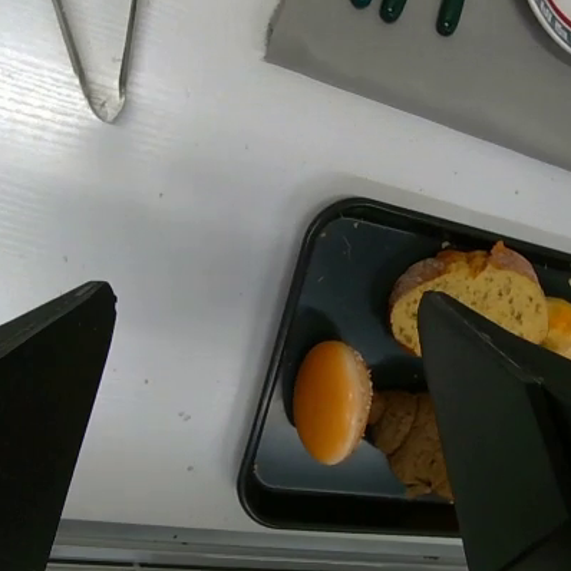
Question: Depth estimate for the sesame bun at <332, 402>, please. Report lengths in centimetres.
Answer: 36.1 centimetres.

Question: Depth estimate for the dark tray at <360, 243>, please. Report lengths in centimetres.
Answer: 39.6 centimetres.

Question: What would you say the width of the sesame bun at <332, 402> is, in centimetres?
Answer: 5.1 centimetres.

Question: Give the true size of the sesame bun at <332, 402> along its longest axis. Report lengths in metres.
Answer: 0.080 metres.

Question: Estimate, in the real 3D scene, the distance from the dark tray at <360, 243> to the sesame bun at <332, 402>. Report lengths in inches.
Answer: 4.3 inches.

